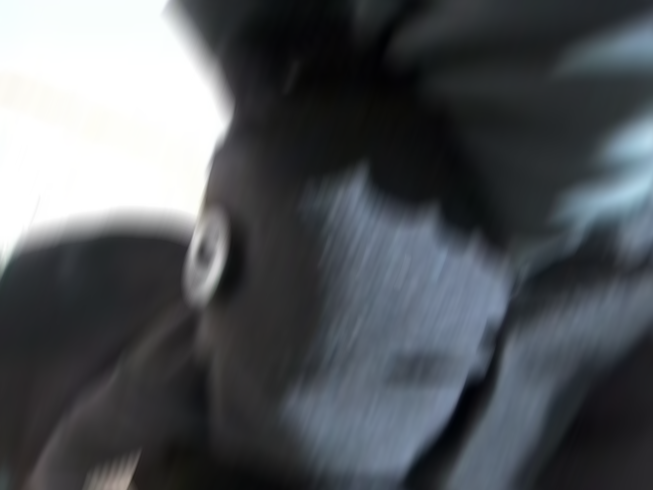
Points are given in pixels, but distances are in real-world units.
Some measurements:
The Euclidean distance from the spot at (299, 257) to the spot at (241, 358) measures 1.0 in.
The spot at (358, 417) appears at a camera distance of 2.5 in.
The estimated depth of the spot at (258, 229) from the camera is 2.5 in.
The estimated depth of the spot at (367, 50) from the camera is 2.5 in.
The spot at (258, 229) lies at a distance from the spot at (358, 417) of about 1.7 in.
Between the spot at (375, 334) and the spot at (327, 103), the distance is 1.8 in.
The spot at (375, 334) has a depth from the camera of 2.4 in.
